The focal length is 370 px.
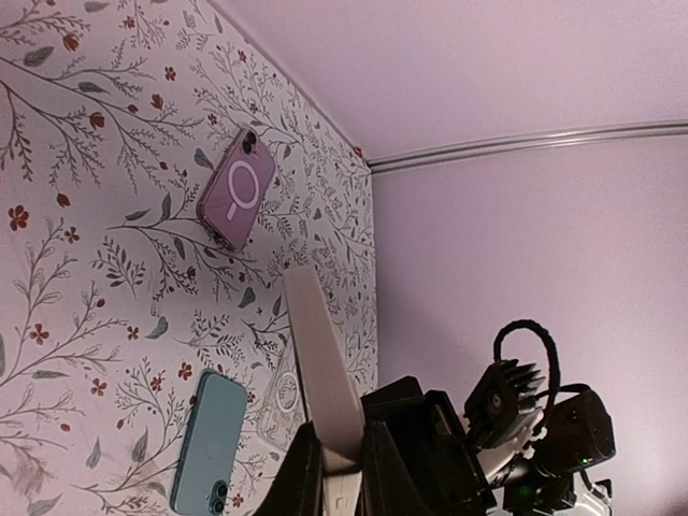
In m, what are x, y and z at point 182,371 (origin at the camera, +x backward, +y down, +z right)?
(-0.302, 0.108, -0.145)

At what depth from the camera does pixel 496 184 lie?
797mm

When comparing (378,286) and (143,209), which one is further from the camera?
(378,286)

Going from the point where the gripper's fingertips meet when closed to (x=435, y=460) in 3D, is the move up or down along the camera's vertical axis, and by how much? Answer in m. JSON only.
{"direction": "down", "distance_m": 0.081}

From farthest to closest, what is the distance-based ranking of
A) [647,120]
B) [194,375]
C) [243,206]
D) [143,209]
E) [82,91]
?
[647,120] → [243,206] → [194,375] → [143,209] → [82,91]

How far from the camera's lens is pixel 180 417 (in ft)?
0.95

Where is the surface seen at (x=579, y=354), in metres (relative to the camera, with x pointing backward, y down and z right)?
(-0.647, 0.215, 0.509)

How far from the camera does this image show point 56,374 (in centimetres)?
19.1

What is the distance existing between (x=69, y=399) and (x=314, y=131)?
0.54 metres

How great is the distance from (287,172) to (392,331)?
47.4 centimetres

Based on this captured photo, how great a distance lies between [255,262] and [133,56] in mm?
266

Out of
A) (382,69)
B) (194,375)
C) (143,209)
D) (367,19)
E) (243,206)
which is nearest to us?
(143,209)

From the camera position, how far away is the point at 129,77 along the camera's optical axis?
0.878ft

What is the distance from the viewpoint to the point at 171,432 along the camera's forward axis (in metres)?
0.28

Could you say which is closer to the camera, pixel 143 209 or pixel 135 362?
pixel 135 362

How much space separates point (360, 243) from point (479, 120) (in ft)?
1.22

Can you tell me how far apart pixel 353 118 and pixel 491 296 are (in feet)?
1.58

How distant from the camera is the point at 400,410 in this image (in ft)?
0.75

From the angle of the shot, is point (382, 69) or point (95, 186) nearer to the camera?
point (95, 186)

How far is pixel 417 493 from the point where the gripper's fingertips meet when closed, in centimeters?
3.7

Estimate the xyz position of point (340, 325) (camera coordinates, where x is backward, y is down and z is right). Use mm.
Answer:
(-623, 124, -1)

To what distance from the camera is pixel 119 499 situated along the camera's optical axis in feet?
0.69

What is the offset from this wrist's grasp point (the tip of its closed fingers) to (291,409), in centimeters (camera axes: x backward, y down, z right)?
(-36.1, 15.6, -6.5)

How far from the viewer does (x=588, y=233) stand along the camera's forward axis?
0.69 m

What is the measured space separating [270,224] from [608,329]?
2.336ft

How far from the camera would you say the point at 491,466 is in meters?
0.22

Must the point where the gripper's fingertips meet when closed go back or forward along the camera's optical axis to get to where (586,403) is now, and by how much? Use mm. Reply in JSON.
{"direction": "forward", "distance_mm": 118}
